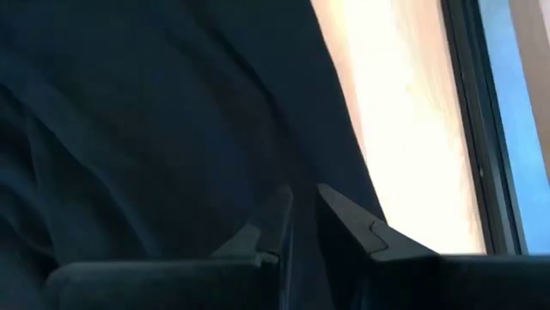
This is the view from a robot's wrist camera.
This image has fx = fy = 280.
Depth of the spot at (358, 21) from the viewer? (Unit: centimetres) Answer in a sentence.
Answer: That's 24.9 centimeters.
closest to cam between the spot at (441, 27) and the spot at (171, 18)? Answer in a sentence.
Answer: The spot at (171, 18) is the nearer one.
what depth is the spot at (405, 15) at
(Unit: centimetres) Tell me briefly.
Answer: Estimated at 25.6 centimeters.
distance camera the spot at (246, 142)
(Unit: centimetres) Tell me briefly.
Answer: Roughly 20.9 centimeters from the viewpoint.
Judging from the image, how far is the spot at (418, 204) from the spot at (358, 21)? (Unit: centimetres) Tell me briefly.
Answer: Somewhere around 17.0 centimeters.
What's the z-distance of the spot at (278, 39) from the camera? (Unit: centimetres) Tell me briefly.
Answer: Looks like 22.4 centimeters.
